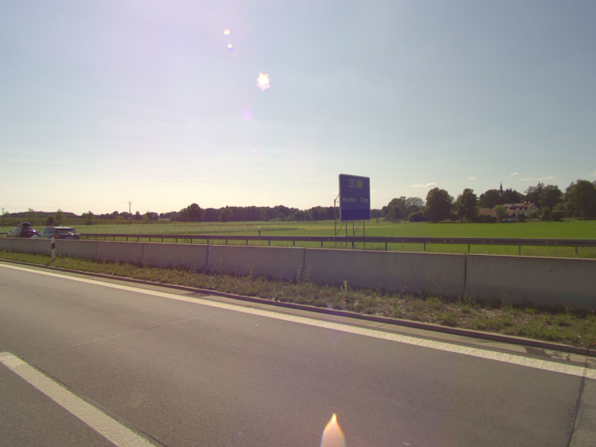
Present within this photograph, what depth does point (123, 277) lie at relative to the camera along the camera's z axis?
39.0 ft

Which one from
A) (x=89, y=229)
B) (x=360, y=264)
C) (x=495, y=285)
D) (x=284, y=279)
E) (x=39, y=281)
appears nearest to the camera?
(x=495, y=285)

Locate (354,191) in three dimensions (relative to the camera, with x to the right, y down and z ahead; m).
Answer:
(3.40, -1.93, 24.60)

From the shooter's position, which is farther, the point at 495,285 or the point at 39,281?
the point at 39,281

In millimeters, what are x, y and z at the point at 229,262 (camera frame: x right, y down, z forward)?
(-1859, 1033, 10762)

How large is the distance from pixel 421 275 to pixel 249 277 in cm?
416

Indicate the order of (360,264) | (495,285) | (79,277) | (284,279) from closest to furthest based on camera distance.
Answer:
1. (495,285)
2. (360,264)
3. (284,279)
4. (79,277)

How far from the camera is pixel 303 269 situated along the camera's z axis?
9262mm

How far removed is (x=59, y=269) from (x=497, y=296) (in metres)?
14.4

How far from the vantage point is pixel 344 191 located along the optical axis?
23.6m

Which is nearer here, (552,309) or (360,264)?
(552,309)

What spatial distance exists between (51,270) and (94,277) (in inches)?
141

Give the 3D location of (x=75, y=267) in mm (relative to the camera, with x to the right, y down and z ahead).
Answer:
(-8256, 1579, 14252)

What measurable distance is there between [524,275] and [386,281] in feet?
7.57

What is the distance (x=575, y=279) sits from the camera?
623 cm

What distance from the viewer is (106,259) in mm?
14789

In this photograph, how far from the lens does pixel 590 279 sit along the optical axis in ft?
20.1

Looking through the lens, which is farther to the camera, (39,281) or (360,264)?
(39,281)

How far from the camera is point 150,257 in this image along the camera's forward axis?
517 inches

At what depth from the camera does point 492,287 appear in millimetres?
6878

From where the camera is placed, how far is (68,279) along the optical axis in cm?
1155

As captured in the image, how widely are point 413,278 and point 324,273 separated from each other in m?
1.97

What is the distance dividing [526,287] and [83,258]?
50.6 feet
